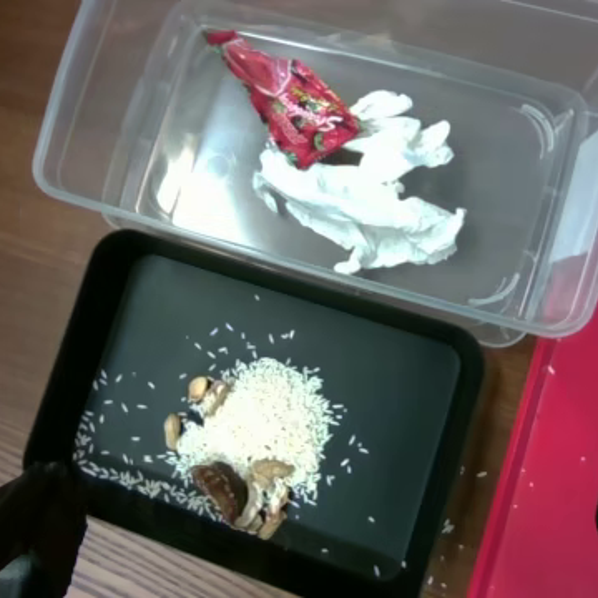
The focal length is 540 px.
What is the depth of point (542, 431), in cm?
35.8
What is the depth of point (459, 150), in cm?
38.4
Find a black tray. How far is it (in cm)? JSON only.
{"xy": [165, 293], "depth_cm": 39.3}
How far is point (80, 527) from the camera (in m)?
0.096
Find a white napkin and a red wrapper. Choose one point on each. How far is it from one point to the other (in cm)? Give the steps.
White napkin: at (397, 231), depth ≈ 35.2 cm
Red wrapper: at (313, 125), depth ≈ 36.4 cm
Gap in the image plane ≈ 9.2 cm
Depth gap = 36.4 - 35.2 = 1.2 cm
Distance = √(gap in the image plane² + depth gap²) = √(9.2² + 1.2²) = 9.3 cm
